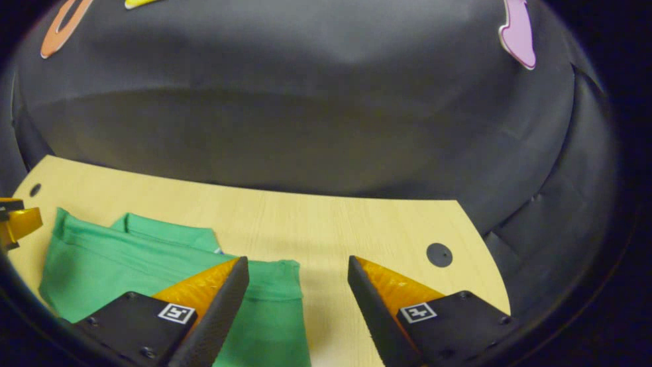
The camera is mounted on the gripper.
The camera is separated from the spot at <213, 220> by 268 mm.
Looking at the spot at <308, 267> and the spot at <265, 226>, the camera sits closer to the spot at <308, 267>.
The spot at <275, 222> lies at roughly 295 mm from the camera.
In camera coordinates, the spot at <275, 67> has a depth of 204 mm.
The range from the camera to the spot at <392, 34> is 186 mm.
